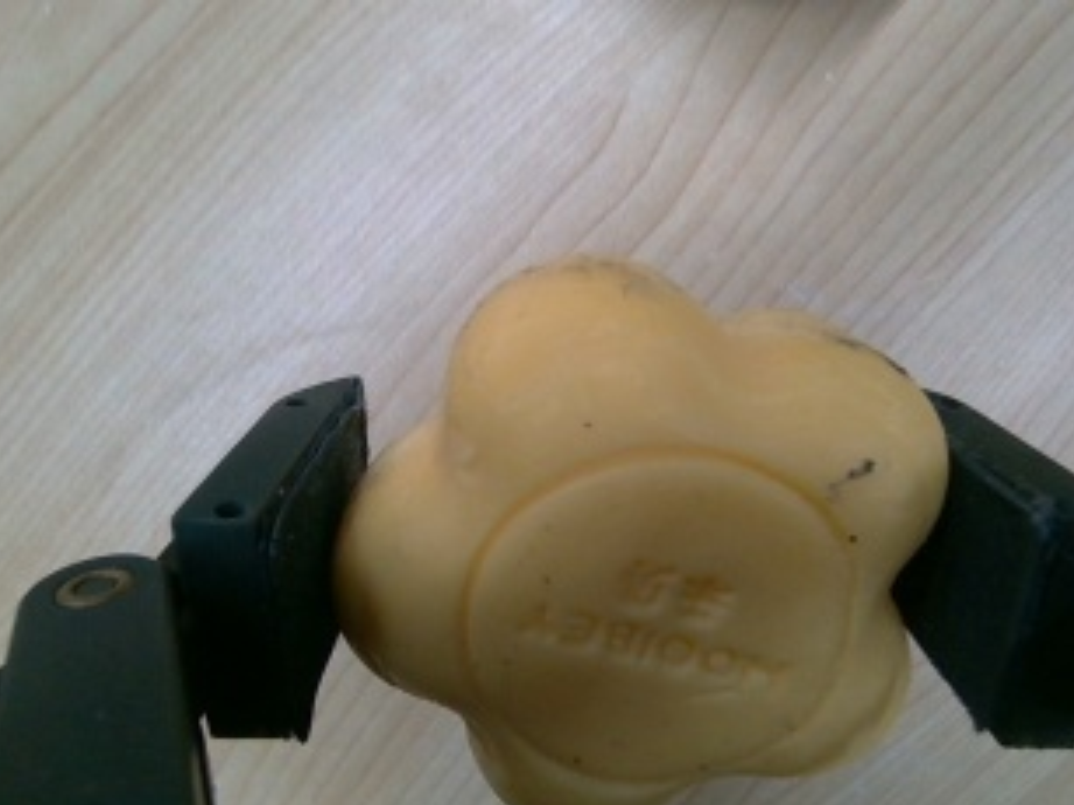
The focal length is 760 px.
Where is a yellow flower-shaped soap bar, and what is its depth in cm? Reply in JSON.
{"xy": [638, 530], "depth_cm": 6.0}
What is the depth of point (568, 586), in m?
0.062
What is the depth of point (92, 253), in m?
0.159
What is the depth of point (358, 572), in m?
0.070
